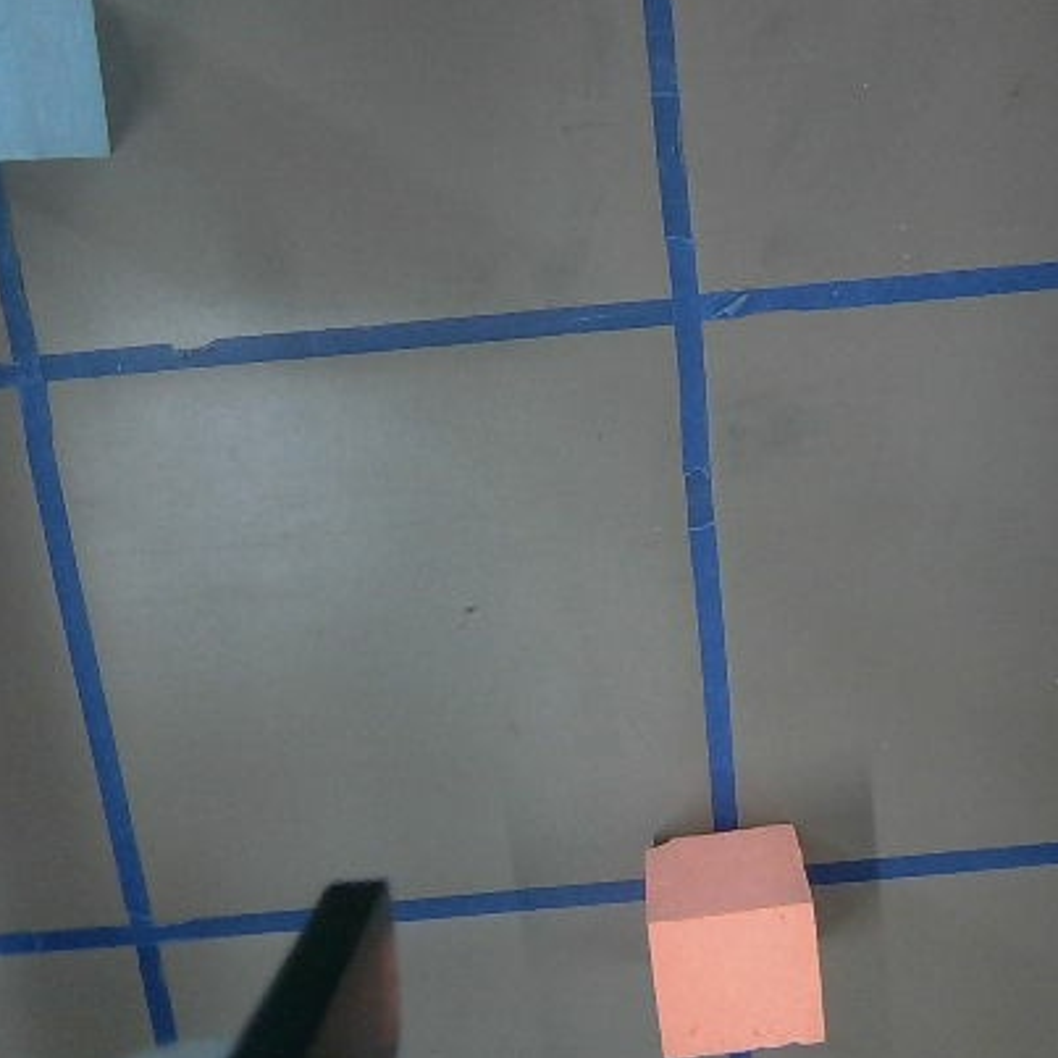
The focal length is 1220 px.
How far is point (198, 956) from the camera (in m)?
0.51
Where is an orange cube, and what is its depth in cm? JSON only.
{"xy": [728, 901], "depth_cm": 44.7}
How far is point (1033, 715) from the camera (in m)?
0.49
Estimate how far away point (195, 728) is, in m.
0.48
